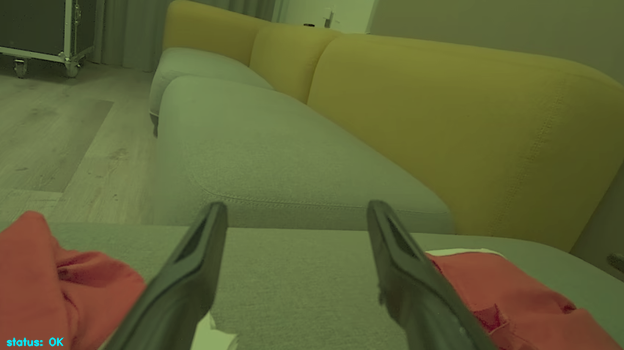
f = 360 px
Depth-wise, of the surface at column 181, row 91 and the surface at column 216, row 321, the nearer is the surface at column 216, row 321.
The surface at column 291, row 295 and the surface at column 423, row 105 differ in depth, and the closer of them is the surface at column 291, row 295.
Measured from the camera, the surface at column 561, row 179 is 71.6 cm away.
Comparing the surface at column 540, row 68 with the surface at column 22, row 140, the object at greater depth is the surface at column 22, row 140.
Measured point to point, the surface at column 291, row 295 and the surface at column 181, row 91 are 100.5 cm apart.
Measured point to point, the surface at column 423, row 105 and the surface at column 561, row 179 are 35.8 cm apart.
